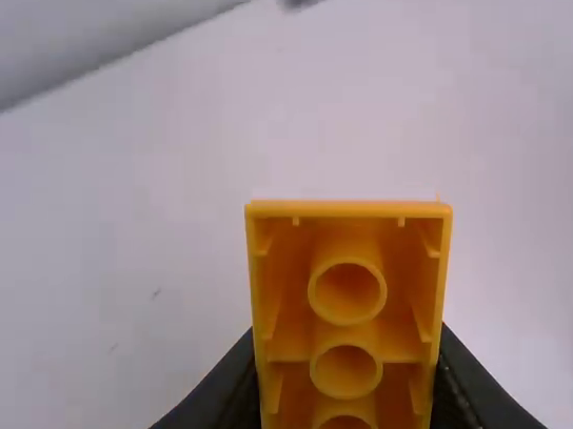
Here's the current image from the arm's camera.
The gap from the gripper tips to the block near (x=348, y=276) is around 3 cm.
